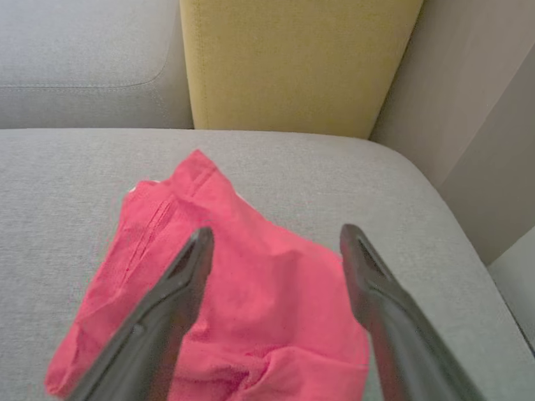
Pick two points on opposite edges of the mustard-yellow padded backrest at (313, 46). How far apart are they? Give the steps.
True span ≈ 29.6 cm
Edge pixels: (184, 46), (404, 46)
Span in pixels = 404 - 184 = 220 px
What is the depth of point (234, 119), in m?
0.470
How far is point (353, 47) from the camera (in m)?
0.402
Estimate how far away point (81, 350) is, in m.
0.143
